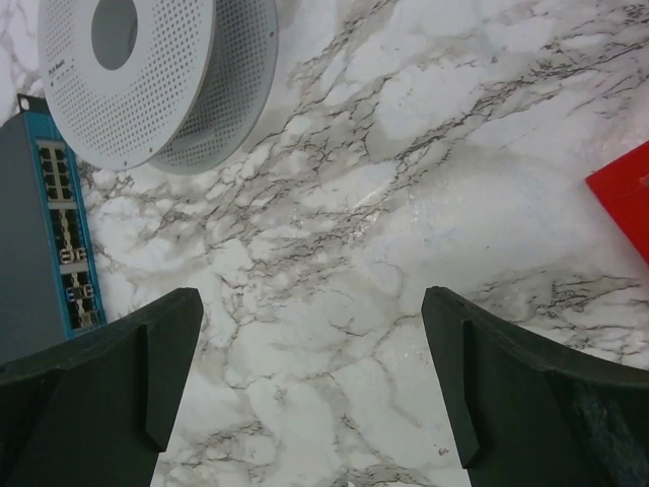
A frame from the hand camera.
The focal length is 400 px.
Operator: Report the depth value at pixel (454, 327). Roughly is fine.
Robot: Somewhere near 12 cm.
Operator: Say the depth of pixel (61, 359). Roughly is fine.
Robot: About 8 cm.
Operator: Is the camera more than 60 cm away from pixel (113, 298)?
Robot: Nope
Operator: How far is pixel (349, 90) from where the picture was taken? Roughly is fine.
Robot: Pixel (349, 90) sits about 27 cm away.
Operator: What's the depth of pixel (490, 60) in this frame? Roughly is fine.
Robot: Its depth is about 22 cm.
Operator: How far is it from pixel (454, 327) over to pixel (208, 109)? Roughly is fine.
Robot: Around 29 cm.
